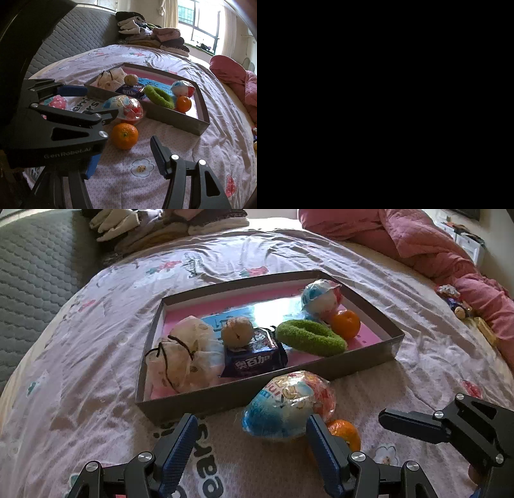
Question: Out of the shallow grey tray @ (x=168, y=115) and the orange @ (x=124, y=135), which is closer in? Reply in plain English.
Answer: Of the shallow grey tray @ (x=168, y=115) and the orange @ (x=124, y=135), nearest the camera position is the orange.

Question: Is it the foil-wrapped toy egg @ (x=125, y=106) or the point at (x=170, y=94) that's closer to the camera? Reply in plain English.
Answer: Comparing the foil-wrapped toy egg @ (x=125, y=106) with the point at (x=170, y=94), the nearer to the camera is the foil-wrapped toy egg @ (x=125, y=106).

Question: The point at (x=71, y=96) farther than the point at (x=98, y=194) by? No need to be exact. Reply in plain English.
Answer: Behind the point at (x=98, y=194), at a greater camera distance, sits the point at (x=71, y=96), by 0.05 meters.

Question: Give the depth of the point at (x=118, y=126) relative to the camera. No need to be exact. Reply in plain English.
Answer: Along the camera's viewing axis, the point at (x=118, y=126) is 0.14 meters out.

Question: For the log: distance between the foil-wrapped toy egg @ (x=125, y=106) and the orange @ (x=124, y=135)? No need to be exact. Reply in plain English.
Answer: In the real scene, the foil-wrapped toy egg @ (x=125, y=106) and the orange @ (x=124, y=135) are separated by 0.04 meters, point to point.

